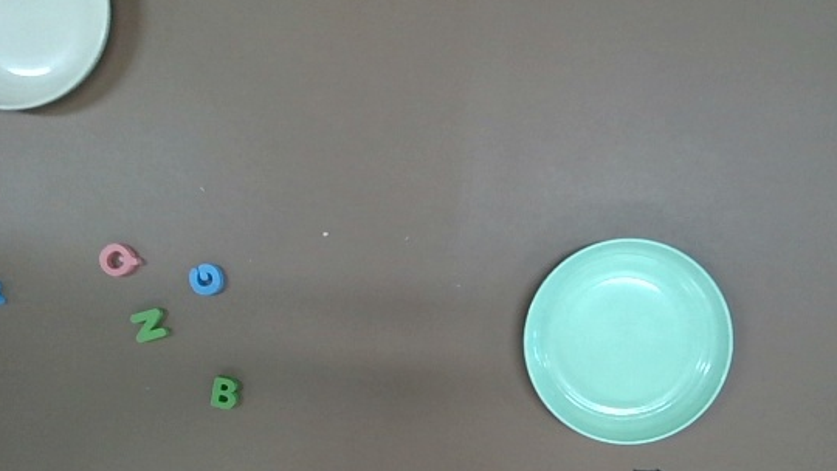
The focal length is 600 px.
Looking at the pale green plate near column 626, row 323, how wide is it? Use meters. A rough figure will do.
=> Probably around 0.20 m.
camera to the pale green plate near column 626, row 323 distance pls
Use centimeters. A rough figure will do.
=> I'd say 59 cm.
